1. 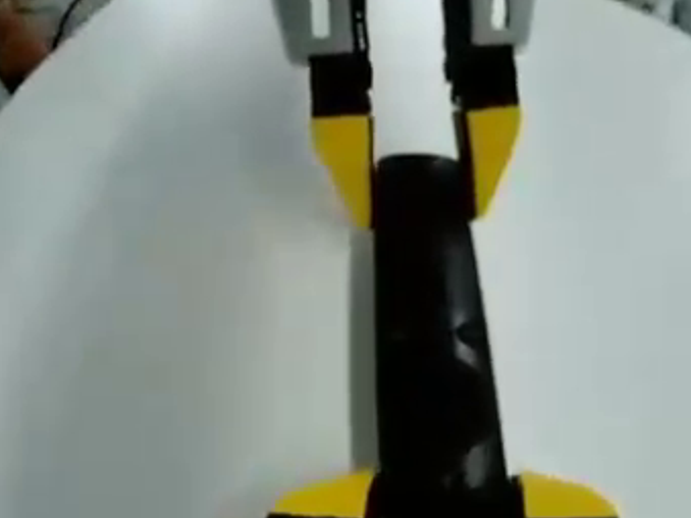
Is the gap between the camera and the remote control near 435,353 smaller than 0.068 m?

No.

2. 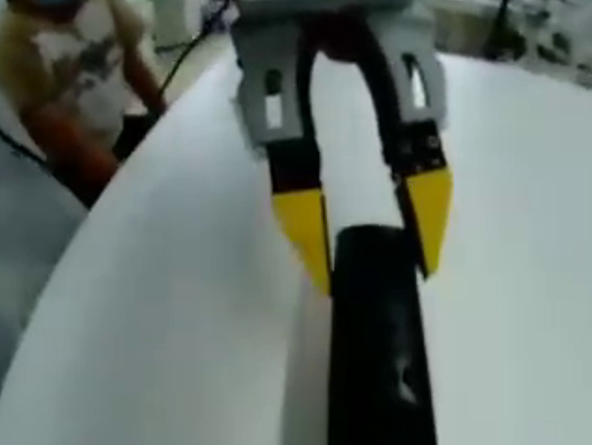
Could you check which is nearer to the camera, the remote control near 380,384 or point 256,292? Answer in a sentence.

Out of the remote control near 380,384 and point 256,292, closest to the camera is the remote control near 380,384.

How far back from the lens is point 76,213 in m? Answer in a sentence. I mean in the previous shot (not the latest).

Point 76,213 sits 0.194 m from the camera.

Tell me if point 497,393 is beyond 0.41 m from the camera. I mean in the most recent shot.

No.

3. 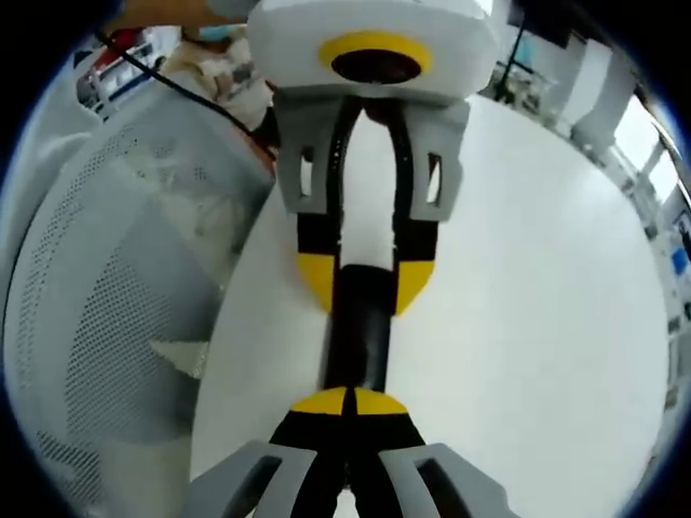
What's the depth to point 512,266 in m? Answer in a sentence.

The distance from the camera to point 512,266 is 0.179 m.

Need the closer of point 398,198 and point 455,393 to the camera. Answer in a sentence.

Of point 398,198 and point 455,393, the shallower in depth is point 398,198.

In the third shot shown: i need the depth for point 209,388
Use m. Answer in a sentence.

The depth at point 209,388 is 0.135 m.

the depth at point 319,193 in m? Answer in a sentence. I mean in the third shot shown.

In camera coordinates, point 319,193 has a depth of 0.106 m.

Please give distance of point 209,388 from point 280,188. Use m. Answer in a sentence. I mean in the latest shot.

The distance separating point 209,388 and point 280,188 is roughly 0.150 m.

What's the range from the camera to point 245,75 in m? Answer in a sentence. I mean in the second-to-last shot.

Point 245,75 appears at a camera distance of 0.166 m.

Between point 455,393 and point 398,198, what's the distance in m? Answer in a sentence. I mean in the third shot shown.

The Euclidean distance from point 455,393 to point 398,198 measures 0.141 m.

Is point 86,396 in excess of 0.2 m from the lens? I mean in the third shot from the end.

No.

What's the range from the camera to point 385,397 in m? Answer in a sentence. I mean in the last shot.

Point 385,397 sits 0.092 m from the camera.

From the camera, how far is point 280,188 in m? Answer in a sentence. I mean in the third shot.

The estimated depth of point 280,188 from the camera is 0.106 m.

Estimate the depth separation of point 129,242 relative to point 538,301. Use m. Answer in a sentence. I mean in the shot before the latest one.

Point 129,242 is more remote from the camera than point 538,301 by 0.067 m.

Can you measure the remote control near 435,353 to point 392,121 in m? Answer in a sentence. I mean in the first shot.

The distance separating the remote control near 435,353 and point 392,121 is roughly 0.166 m.

